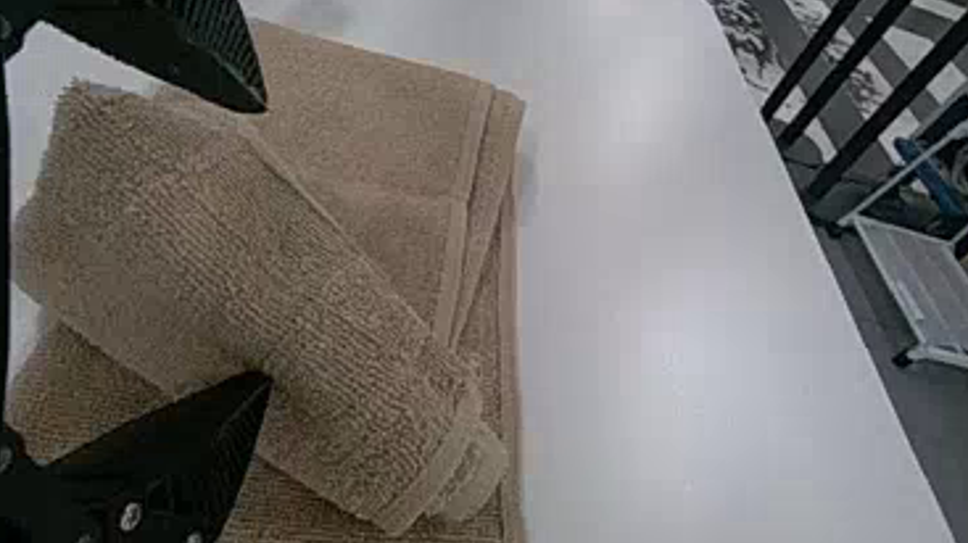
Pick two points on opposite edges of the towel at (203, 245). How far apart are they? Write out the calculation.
True size ≈ 15.6 cm
Edges: (32, 201), (466, 314)
Size in pixels = √((466 − 32)² + (314 − 201)²) = 448 px
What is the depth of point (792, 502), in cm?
24.4
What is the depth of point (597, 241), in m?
0.32
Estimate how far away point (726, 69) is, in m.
0.54
